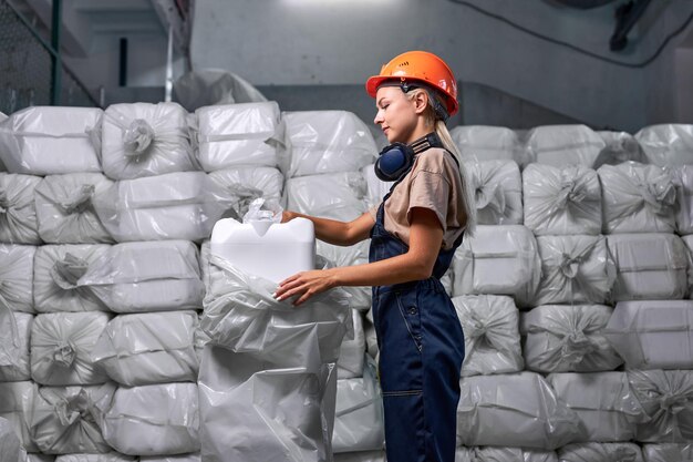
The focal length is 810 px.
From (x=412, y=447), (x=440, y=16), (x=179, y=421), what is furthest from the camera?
(x=440, y=16)

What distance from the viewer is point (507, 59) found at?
6637mm

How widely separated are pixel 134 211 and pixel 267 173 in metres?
0.51

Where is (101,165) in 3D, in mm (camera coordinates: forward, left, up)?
(3102, 941, 251)

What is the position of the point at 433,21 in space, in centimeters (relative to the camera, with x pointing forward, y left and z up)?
(668, -72, 173)

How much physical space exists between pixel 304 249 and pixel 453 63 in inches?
201

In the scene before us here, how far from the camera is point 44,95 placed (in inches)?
167

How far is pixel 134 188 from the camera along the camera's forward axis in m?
2.96

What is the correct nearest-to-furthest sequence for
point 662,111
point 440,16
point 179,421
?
point 179,421, point 662,111, point 440,16

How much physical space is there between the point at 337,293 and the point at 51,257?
153 centimetres

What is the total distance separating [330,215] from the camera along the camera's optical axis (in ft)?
9.99

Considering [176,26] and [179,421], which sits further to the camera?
[176,26]

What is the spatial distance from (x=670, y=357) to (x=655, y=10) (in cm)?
368

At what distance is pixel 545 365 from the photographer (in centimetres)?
301

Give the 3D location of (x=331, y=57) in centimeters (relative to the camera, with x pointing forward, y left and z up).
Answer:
(664, 12, 143)

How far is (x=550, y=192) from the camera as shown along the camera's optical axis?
3137mm

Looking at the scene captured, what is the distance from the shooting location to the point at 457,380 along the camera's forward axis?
183 centimetres

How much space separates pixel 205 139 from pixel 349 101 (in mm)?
3020

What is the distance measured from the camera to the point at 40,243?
3.05m

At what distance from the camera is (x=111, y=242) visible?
9.96 feet

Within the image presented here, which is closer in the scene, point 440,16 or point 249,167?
point 249,167

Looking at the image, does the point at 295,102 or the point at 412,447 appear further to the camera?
the point at 295,102

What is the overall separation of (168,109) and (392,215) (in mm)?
1515
